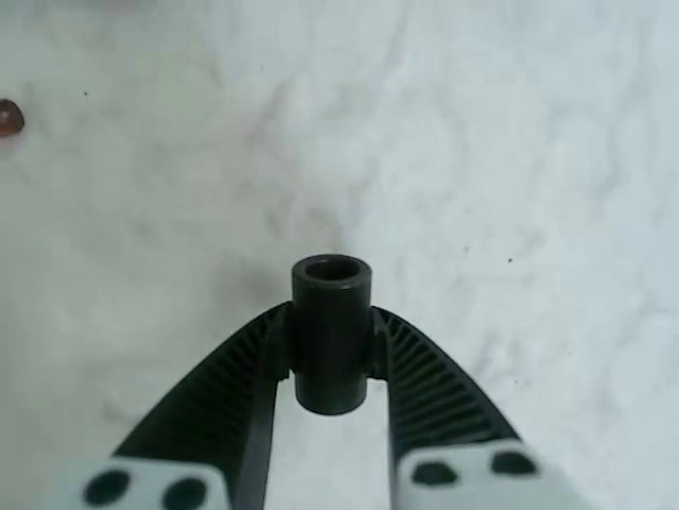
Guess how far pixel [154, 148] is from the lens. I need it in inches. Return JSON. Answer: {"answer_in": 5.7}
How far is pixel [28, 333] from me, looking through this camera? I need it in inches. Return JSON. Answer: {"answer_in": 5.8}
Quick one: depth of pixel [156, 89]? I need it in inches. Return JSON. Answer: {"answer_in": 5.7}
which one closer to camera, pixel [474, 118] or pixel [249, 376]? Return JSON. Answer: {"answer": "pixel [249, 376]"}
